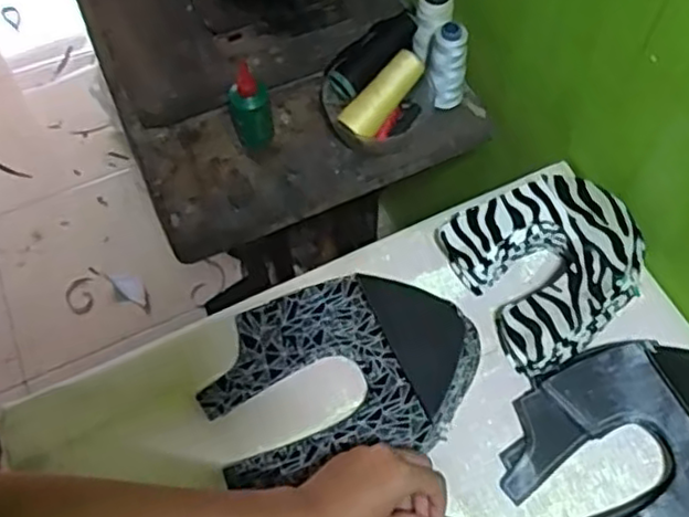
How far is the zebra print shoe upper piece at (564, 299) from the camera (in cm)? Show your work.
Edges: (482, 199), (580, 353)
Real size ≈ 17.8 cm
Size in pixels = √((580 − 482)² + (353 − 199)²) = 183 px
Focal length ≈ 710 px
Distance from the camera = focal length × real size ÷ size in pixels = 710 × 17.8 ÷ 183 = 69.1 cm
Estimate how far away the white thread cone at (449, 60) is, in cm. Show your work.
Edges: (448, 21), (444, 111)
Real size ≈ 10.1 cm
Size in pixels = √((448 − 444)² + (111 − 21)²) = 90 px
Distance from the camera = focal length × real size ÷ size in pixels = 710 × 10.1 ÷ 90 = 79.7 cm
